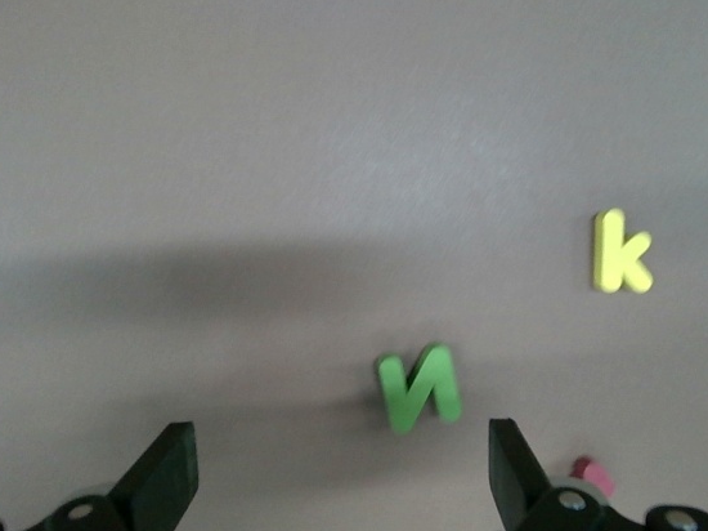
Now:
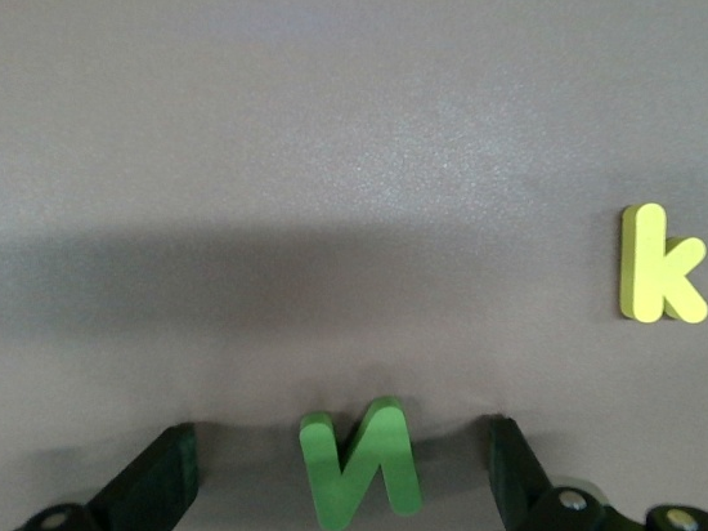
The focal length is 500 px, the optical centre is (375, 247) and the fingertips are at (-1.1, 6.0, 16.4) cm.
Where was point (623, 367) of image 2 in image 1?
[595, 324]
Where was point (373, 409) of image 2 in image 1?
[427, 349]
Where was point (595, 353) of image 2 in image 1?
[575, 314]
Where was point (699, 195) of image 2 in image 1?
[647, 204]
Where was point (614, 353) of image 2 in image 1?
[588, 314]
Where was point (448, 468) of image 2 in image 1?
[478, 390]
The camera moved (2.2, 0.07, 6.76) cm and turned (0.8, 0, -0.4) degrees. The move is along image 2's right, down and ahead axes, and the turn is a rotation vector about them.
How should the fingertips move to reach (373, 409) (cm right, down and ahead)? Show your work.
In image 1: (427, 349)
Lens distortion: small
Without the rotation = (427, 349) rotated by (-0.8, 0, 0.4) degrees = (426, 357)
Parallax in x = 426 - 373 = 53 px
Pixels from centre = 426 - 375 = 51 px
Depth = (focal length * move right - pixels from centre * move ahead) / parallax = (500 * 2.2 - 51 * 6.76) / 53 = (1100 - 344.76) / 53 = 755.24 / 53 = 14.2 cm
Right of the camera = (x - centre x) * depth / focal length = (373 - 375) * 14.2 / 500 = -0.1 cm
Down from the camera = (y - centre y) * depth / focal length = (409 - 247) * 14.2 / 500 = 4.6 cm
Offset = (right, down, depth) - fingertips = (-0.1, 4.6, 14.2) - (-1.1, 6.0, 16.4) = (1.0, -1.4, -2.2) cm
If I closed now, would that point be between the fingertips? maybe
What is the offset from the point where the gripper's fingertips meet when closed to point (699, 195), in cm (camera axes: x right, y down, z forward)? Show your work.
In image 1: (647, 204)
Lens distortion: small
Without the rotation = (647, 204) rotated by (-0.8, 0, 0.4) degrees = (647, 213)
Parallax in x = 647 - 699 = -52 px
Pixels from centre = 647 - 375 = 272 px
Depth = (focal length * move right - pixels from centre * move ahead) / parallax = (500 * 2.2 - 272 * 6.76) / (-52) = (1100 - 1838.72) / (-52) = -738.72 / (-52) = 14.2 cm
Right of the camera = (x - centre x) * depth / focal length = (699 - 375) * 14.2 / 500 = 9.2 cm
Down from the camera = (y - centre y) * depth / focal length = (195 - 247) * 14.2 / 500 = -1.5 cm
Offset = (right, down, depth) - fingertips = (9.2, -1.5, 14.2) - (-1.1, 6.0, 16.4) = (10.3, -7.5, -2.2) cm
If I closed now, would that point be between the fingertips? no
